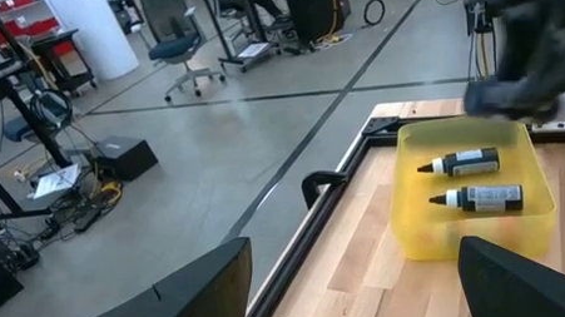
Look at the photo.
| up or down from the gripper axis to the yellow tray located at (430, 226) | down |
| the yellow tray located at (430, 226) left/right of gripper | right |
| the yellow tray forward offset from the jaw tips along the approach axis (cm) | 33.8 |
